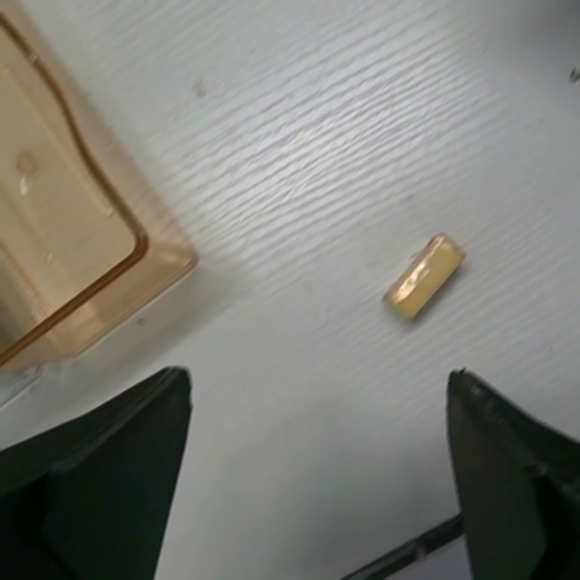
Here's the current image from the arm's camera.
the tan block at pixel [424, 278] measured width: 1.4 centimeters
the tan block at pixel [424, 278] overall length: 3.4 centimeters
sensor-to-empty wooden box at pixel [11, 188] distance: 25.3 centimeters
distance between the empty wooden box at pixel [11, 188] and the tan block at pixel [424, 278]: 17.7 centimeters
